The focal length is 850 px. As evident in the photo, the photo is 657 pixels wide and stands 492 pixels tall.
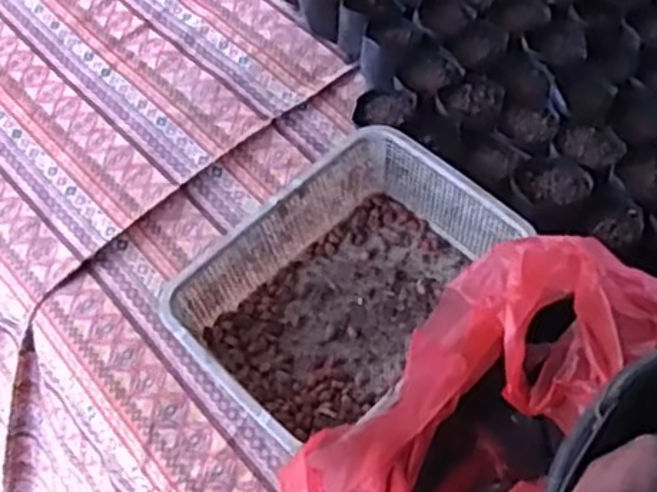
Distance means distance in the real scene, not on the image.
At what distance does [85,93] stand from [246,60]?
0.19 metres

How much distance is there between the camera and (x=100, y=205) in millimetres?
907

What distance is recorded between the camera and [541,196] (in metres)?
0.78

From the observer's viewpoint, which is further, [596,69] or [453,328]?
[596,69]

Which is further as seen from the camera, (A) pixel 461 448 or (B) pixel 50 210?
(B) pixel 50 210

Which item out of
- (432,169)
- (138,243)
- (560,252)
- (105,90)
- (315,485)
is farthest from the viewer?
(105,90)

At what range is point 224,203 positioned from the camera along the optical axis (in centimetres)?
90.1

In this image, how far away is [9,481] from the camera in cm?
100.7

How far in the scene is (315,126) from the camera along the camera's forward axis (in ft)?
3.11

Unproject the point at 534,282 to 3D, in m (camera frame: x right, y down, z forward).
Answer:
(0.157, 0.028, 0.649)

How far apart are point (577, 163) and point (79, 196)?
20.34 inches

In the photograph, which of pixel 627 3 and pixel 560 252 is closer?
pixel 560 252

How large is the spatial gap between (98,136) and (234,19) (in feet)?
0.76

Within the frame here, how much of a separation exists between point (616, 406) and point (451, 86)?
1.478 ft

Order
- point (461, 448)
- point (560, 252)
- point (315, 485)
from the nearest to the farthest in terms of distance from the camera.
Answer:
point (315, 485) < point (560, 252) < point (461, 448)

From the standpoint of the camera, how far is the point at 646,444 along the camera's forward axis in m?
0.49

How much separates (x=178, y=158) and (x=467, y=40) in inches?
13.25

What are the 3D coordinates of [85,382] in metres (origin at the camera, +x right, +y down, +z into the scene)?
(-0.229, 0.129, 0.806)

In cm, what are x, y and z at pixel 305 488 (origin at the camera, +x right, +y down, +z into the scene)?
(-1.6, 16.5, 58.0)

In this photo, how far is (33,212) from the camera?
914 mm

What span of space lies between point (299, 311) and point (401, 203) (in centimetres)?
15.5

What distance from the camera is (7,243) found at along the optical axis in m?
0.89

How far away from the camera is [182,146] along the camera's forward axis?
3.089 feet
